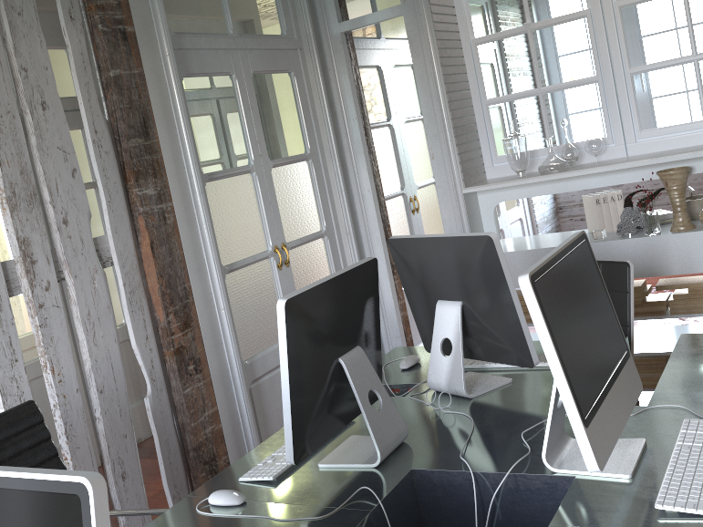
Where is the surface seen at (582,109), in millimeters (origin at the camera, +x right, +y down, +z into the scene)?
(1164, -778, 4099)

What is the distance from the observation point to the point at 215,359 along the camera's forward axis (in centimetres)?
333

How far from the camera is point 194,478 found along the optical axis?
10.5 ft

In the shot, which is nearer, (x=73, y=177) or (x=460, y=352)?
(x=460, y=352)

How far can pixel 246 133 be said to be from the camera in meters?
3.74

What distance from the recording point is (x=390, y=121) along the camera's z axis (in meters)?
5.02

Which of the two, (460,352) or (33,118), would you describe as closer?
(460,352)

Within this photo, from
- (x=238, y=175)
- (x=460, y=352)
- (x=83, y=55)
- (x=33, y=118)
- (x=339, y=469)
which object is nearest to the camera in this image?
(x=339, y=469)

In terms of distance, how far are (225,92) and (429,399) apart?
1.85 meters

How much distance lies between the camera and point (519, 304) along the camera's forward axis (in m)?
2.33

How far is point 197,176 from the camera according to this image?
329 cm

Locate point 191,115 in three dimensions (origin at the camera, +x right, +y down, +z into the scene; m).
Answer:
(-0.69, -0.64, 3.43)

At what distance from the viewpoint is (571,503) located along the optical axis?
1.70 meters

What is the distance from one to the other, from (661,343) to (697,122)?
106cm

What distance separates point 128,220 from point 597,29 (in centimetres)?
245

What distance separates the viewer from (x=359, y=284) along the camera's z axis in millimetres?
2185

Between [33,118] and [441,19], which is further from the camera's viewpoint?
[441,19]

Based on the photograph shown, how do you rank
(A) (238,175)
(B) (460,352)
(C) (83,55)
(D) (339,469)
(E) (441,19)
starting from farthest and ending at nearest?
1. (E) (441,19)
2. (A) (238,175)
3. (C) (83,55)
4. (B) (460,352)
5. (D) (339,469)

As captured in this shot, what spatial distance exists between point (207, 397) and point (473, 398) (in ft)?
4.16

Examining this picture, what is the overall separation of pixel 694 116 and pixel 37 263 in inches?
119

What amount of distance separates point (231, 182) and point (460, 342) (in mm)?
1586

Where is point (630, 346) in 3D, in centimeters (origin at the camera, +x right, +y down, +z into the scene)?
(101, 30, 300)

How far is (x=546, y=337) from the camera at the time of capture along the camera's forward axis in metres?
1.62
